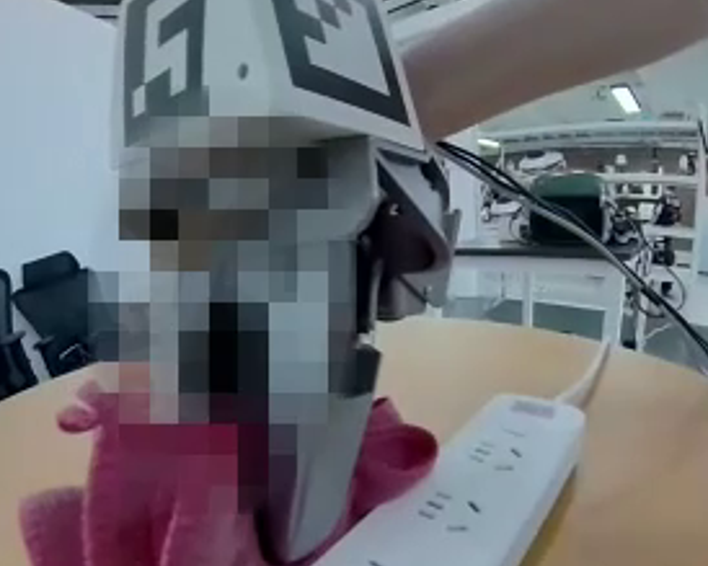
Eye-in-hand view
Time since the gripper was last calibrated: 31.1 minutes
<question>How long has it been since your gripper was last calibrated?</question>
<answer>It has been 31.1 minutes since my gripper was last calibrated.</answer>
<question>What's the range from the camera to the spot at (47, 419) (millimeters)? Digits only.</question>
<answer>400</answer>
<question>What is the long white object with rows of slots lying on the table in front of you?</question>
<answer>A power strip</answer>
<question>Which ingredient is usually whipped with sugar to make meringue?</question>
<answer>Egg whites</answer>
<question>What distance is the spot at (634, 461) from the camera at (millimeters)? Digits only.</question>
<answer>189</answer>
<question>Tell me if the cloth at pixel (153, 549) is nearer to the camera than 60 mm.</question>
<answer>no</answer>
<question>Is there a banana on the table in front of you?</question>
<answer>No, there isn't.</answer>
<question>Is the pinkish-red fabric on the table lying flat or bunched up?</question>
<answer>The fabric is bunched up.</answer>
